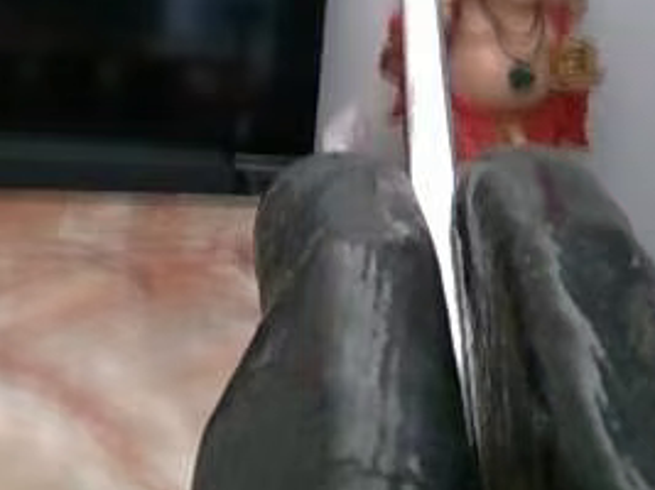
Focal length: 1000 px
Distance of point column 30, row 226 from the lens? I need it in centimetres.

76.6 centimetres.

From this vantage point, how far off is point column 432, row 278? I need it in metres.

0.079 metres.

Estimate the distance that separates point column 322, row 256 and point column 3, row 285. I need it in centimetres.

58.7 centimetres.

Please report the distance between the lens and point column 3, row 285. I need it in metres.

0.627 metres.

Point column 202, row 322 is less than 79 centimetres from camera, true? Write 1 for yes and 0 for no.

1

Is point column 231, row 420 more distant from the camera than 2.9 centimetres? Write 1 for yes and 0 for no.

1

